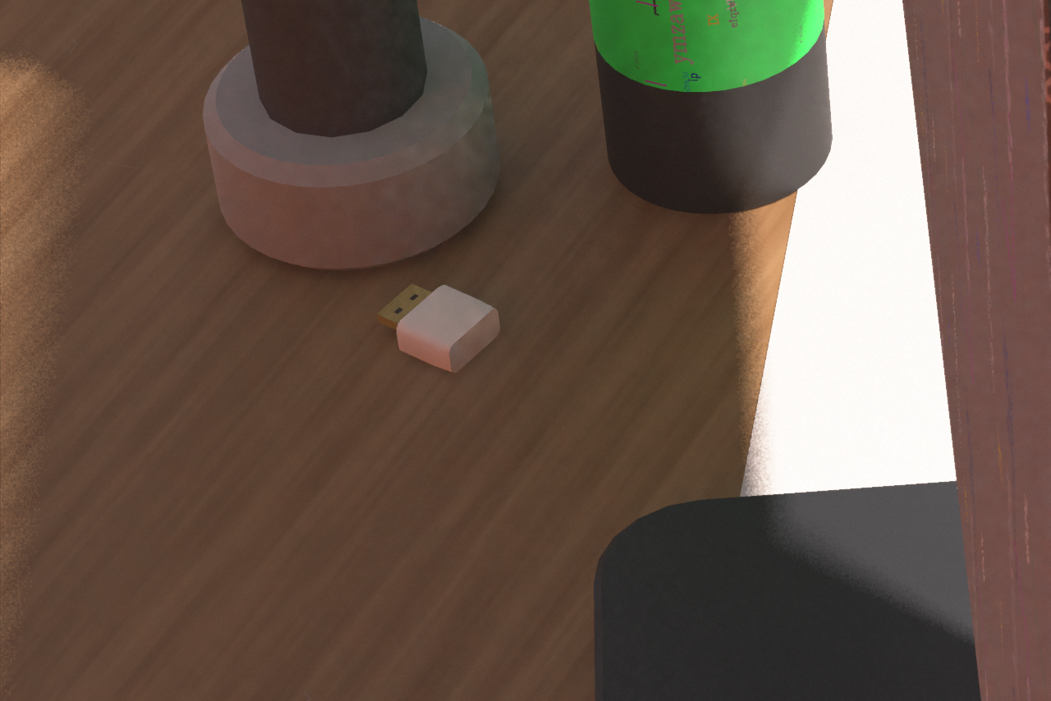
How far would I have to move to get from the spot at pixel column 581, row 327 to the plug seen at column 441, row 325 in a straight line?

Measured point to point, the spot at pixel column 581, row 327 and the plug seen at column 441, row 325 are 0.036 meters apart.

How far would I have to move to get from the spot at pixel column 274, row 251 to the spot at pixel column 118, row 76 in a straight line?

Measured point to point, the spot at pixel column 274, row 251 and the spot at pixel column 118, row 76 are 0.104 meters apart.

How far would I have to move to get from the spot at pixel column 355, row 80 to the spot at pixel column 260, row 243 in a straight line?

Measured point to point, the spot at pixel column 355, row 80 and the spot at pixel column 260, row 243 are 0.054 meters apart.

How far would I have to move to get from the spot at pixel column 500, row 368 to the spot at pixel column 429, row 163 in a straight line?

Measured point to point, the spot at pixel column 500, row 368 and the spot at pixel column 429, row 163 are 0.058 meters apart.

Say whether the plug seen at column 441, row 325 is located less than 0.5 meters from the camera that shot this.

no

